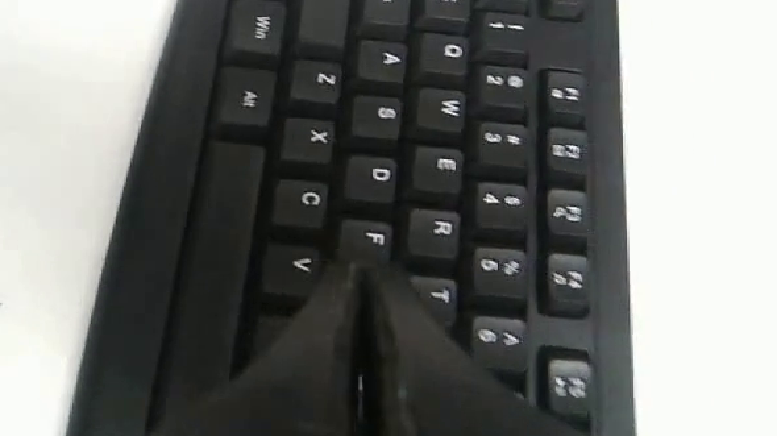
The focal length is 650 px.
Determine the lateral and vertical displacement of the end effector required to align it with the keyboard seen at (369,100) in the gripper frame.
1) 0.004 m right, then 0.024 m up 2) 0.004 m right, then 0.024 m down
1
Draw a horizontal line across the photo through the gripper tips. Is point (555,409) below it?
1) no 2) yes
2
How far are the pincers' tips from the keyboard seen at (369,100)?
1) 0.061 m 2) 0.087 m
2
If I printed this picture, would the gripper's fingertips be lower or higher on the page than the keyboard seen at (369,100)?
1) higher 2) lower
2
